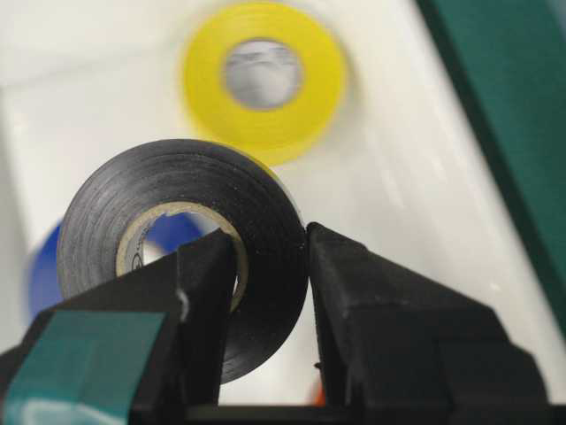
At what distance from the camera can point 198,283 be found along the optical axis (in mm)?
104

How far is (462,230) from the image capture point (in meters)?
0.240

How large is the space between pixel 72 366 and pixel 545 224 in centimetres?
24.7

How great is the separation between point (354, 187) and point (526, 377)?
193mm

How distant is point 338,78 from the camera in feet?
0.856

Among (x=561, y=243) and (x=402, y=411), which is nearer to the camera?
(x=402, y=411)

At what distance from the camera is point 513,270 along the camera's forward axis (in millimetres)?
223

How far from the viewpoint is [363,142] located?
274mm

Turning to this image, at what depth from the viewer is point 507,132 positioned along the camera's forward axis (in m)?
0.282

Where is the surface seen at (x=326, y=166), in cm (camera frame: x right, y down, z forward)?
(2.2, -2.5, 26.9)

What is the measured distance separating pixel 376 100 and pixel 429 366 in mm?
209

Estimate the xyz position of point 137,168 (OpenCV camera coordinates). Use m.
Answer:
(-0.038, -0.014, 0.153)

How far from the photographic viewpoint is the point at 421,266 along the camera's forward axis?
0.259 metres

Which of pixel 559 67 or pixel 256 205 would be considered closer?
pixel 256 205

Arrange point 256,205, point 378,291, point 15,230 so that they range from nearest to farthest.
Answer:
point 378,291 → point 256,205 → point 15,230

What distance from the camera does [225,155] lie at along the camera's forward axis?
154mm

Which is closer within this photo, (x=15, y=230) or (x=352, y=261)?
(x=352, y=261)

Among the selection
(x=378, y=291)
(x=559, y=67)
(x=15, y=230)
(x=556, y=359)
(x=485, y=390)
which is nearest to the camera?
(x=485, y=390)

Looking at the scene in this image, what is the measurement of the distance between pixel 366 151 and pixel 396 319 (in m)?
0.193

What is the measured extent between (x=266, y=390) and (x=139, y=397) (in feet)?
0.553

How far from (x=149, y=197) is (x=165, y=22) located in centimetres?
15.6

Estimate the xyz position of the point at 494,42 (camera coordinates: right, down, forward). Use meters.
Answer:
(0.111, -0.092, 0.296)

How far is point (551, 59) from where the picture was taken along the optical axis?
0.295 m
